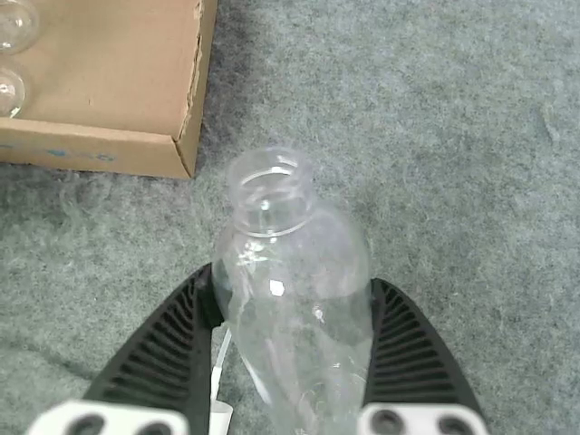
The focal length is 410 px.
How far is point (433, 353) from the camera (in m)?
0.09
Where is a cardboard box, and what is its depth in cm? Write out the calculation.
Pixel: (115, 68)
Edge pixels: (23, 75), (205, 89)
Apparent span = √((205 − 23)² + (89 − 75)²) = 183 px
Physical span ≈ 10.9 cm
Depth = focal length × physical span / apparent span = 410 × 10.9 / 183 = 24.4 cm
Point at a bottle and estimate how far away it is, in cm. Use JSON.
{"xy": [291, 272], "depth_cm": 12.4}
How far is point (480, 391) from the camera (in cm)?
22.1
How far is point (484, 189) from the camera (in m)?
0.25
